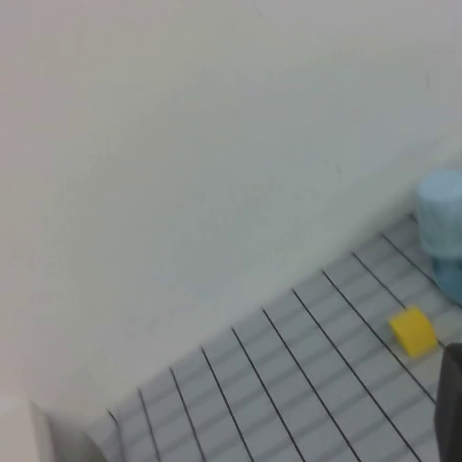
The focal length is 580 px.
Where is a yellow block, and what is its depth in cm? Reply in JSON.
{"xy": [414, 331], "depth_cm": 62.3}
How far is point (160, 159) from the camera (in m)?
0.624
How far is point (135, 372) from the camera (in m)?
0.756
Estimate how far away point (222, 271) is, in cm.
73.8
